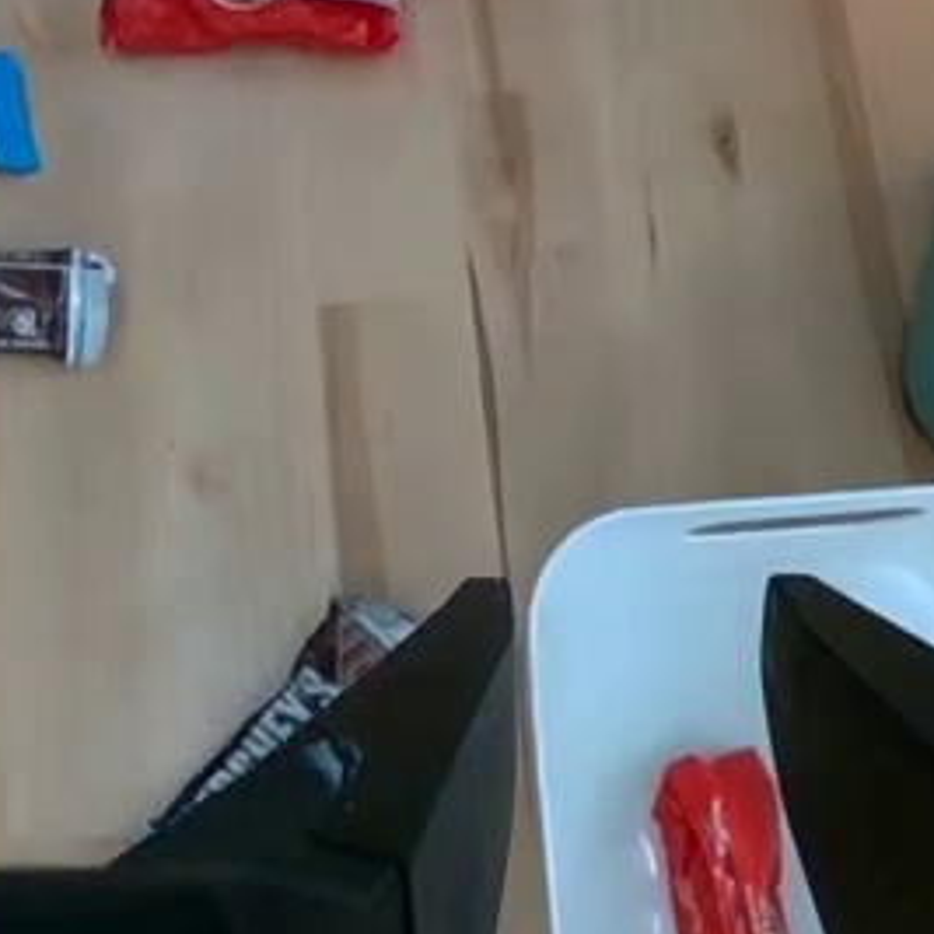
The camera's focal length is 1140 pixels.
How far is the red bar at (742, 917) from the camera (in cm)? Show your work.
Physical span ≈ 2.6 cm
Endpoints: (676, 926), (780, 912)
Span in the image = √((780 - 676)² + (926 - 912)²) = 105 px
Distance = focal length · physical span / span in the image = 1140 · 2.6 / 105 = 28.2 cm
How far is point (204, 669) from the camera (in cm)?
29.4
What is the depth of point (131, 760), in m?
0.29
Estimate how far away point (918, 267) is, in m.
0.35
